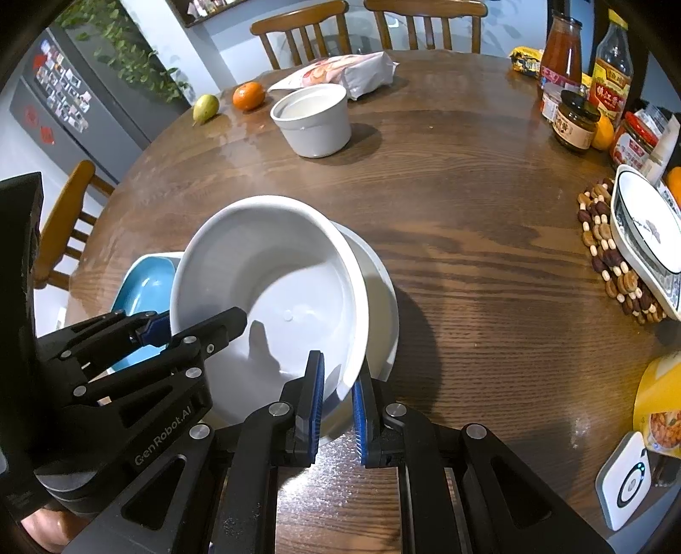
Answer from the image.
**Report the depth value at the point at <412, 260>. Give it in centimetres.**
19.7 cm

**Distance of the point at <554, 315> from the lens, in centimetres?**
15.1 cm

**Say the depth of the point at <164, 208>. Give it in centimetres.**
32.5 cm

**Tell me the distance from the viewpoint to the point at <485, 492>. Give it in centimetres.**
4.2 cm

